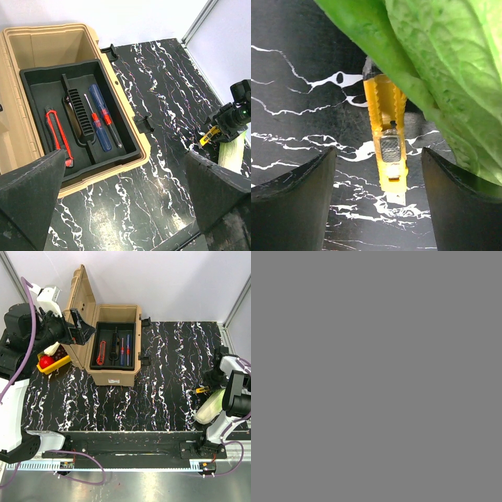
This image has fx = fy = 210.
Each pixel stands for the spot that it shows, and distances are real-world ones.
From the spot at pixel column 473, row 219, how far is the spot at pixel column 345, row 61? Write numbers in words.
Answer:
one hundred six millimetres
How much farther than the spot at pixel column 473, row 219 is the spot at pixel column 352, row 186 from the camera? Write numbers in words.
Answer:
one hundred thirty millimetres
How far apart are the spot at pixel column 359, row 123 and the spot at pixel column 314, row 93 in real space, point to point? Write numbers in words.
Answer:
thirty-eight millimetres
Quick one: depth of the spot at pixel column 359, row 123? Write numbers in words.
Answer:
one hundred fifty-three millimetres
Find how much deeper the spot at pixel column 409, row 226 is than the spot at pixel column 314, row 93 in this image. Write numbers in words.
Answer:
ninety-two millimetres
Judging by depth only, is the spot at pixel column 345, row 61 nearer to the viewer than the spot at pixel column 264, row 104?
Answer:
yes
